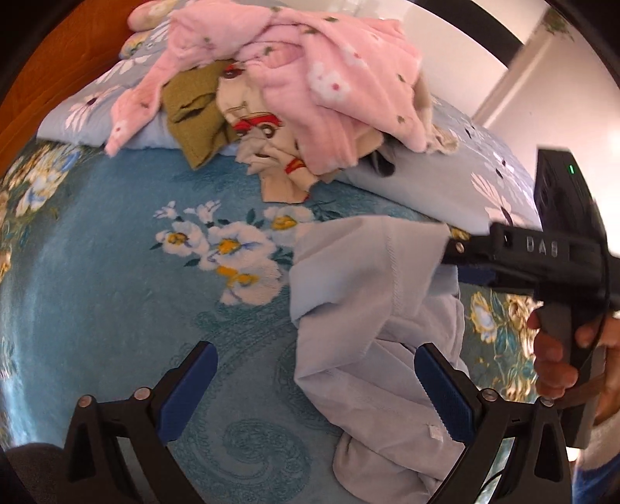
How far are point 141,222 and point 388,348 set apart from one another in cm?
32.9

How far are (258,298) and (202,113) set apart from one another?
0.255 m

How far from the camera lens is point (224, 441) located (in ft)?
0.548

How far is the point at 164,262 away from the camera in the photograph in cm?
23.4

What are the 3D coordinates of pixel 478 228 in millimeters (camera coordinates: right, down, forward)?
(322, -81, 379)

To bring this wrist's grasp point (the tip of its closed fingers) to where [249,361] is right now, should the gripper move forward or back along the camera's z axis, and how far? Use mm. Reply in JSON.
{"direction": "forward", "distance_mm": 83}

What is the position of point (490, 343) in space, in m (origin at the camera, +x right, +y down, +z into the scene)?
(0.284, 0.118, 0.291)

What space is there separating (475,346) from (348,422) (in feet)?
0.765

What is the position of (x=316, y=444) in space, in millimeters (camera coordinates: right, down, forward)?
(3, 172, 189)

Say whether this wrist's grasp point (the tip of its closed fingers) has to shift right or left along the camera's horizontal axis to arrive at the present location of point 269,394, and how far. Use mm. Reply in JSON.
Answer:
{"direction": "left", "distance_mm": 42}

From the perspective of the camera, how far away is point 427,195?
0.349 m

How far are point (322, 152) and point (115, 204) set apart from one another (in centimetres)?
29.8

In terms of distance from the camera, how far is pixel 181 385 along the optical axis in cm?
7.1

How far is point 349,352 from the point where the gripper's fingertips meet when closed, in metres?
0.044

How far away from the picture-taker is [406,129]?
0.818 ft

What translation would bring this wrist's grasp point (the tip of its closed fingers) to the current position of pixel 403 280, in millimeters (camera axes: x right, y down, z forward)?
(59, -28, 18)

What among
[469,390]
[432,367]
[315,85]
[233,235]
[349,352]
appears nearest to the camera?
[469,390]

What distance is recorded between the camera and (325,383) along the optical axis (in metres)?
0.188

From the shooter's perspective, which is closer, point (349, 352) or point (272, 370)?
point (349, 352)

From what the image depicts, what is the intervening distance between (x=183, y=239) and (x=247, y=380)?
0.177 meters

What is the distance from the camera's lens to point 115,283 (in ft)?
0.669

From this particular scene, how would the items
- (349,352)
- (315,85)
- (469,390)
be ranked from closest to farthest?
1. (469,390)
2. (349,352)
3. (315,85)

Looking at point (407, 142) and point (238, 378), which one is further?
point (407, 142)

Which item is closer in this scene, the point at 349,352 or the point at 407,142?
the point at 349,352

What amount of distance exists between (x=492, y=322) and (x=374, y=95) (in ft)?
1.253

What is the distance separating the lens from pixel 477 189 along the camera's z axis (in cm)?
40.7

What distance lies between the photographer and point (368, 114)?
218mm
